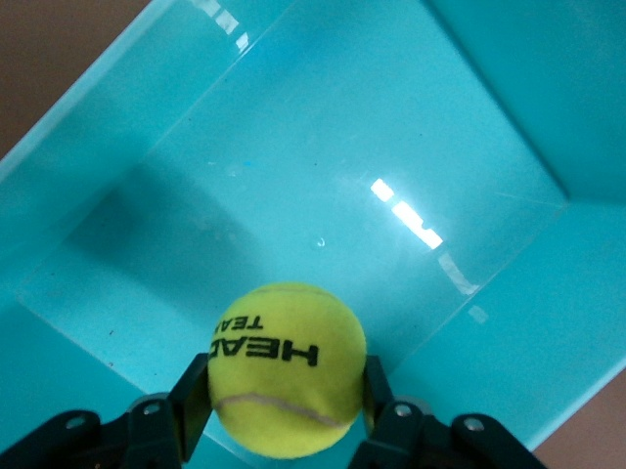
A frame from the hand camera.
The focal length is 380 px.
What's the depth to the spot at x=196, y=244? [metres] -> ~0.23 m
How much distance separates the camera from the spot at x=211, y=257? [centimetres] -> ~23 cm
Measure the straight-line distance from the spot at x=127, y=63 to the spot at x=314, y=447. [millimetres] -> ~144 mm
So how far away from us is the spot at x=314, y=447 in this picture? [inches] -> ~5 in
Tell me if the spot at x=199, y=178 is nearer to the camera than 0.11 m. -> No
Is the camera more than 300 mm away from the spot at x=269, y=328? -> No
